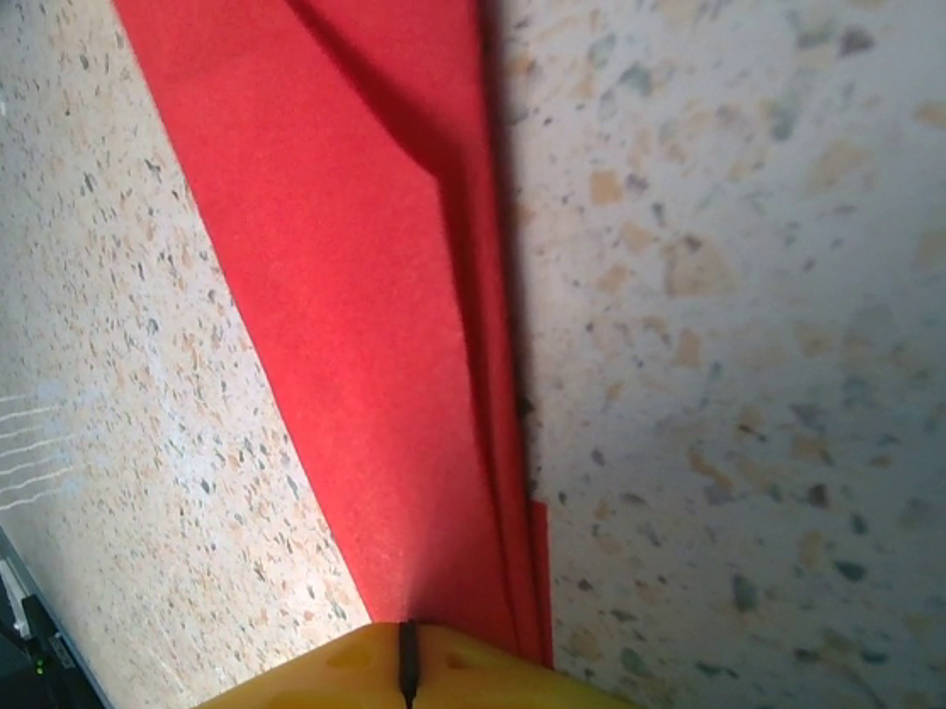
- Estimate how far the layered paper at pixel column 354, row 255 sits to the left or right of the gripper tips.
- Left: 7 mm.
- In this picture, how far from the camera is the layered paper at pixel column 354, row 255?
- 76 mm.
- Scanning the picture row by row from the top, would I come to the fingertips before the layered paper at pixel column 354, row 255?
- No.
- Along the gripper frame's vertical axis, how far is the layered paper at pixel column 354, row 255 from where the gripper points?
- Up: 55 mm.
